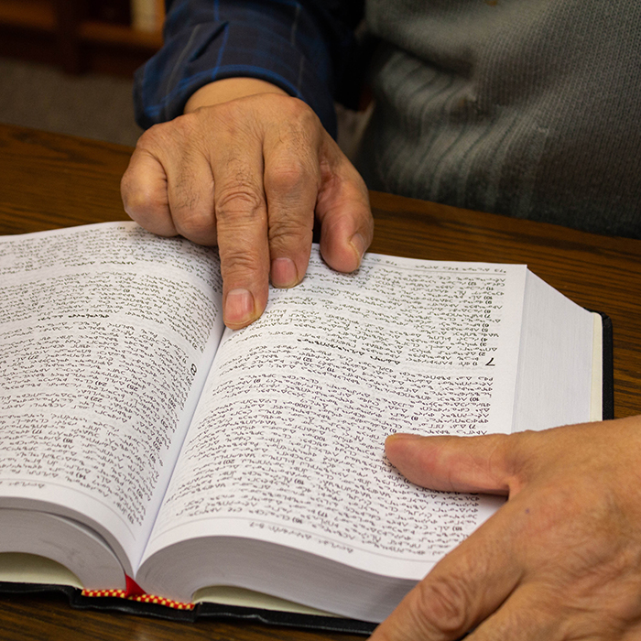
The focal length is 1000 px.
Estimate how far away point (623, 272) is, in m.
0.485
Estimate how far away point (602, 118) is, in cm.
50.0
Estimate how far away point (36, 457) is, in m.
0.362
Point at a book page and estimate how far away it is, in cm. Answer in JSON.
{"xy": [344, 412], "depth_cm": 38.6}
